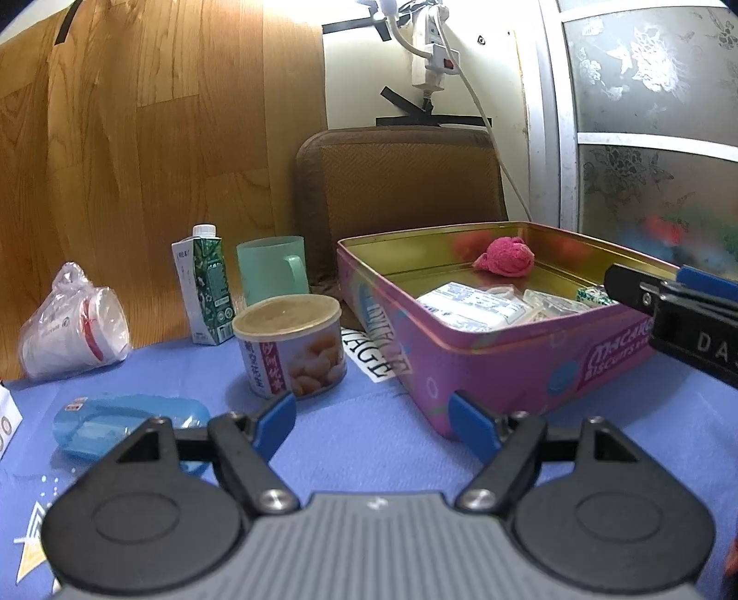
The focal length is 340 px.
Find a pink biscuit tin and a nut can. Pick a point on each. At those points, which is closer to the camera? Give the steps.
Pink biscuit tin: pixel (498, 364), depth ≈ 16.1 cm
Nut can: pixel (290, 344), depth ≈ 21.5 cm
Depths: 16.1 < 21.5
Closer: pink biscuit tin
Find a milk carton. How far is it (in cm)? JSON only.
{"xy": [205, 284], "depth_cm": 32.2}
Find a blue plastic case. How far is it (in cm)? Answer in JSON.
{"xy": [124, 420], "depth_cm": 16.0}
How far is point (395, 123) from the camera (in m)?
0.439
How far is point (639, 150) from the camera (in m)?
0.387
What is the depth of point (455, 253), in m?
0.462
